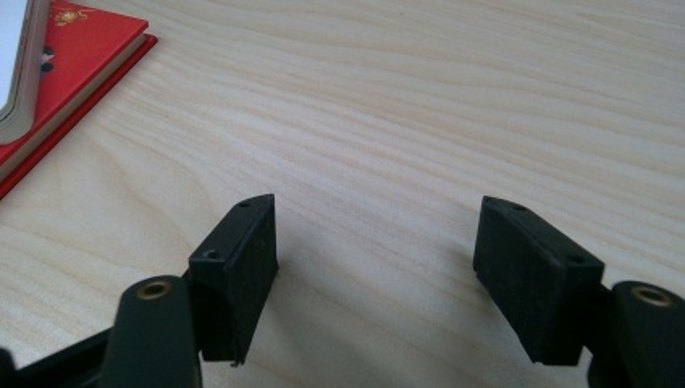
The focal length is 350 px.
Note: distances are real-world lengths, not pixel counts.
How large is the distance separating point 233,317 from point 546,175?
0.373ft

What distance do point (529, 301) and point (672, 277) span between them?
70 mm

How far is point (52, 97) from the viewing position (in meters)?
0.129

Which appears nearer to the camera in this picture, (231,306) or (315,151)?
(231,306)

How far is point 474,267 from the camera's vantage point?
0.106 meters

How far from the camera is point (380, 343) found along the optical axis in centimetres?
9.5

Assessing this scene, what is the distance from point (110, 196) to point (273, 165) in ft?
0.185

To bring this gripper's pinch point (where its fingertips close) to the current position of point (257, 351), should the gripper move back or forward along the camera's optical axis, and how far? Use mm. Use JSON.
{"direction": "back", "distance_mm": 18}

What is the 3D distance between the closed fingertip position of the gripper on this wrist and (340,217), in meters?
0.010

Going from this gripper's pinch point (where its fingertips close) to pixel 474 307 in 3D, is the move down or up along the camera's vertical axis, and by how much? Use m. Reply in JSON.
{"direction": "down", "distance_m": 0.026}

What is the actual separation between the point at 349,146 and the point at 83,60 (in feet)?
0.369

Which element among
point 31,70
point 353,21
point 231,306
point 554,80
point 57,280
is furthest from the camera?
point 353,21

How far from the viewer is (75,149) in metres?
0.130

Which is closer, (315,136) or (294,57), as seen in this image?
(315,136)

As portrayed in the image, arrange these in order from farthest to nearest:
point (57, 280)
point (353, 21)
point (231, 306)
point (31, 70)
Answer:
point (353, 21) → point (31, 70) → point (57, 280) → point (231, 306)

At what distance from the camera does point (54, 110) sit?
12.6cm

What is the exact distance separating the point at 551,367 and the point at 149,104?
16.1 cm

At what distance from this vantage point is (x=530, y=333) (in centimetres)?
7.1

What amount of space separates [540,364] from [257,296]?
0.076 meters

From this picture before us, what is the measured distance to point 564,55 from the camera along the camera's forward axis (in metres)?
0.157

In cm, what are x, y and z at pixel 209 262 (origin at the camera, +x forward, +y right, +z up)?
(6.2, -2.3, -1.2)

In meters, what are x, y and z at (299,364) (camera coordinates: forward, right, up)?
(0.093, -0.011, -0.045)

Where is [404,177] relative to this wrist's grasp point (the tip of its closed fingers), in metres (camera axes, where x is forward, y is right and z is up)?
(0.011, 0.013, 0.012)

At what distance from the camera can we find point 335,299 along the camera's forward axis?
10.2 cm

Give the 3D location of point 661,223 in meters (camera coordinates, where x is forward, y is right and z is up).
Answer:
(0.114, 0.104, -0.010)

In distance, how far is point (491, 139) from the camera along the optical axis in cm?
13.2

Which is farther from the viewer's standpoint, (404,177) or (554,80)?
(554,80)
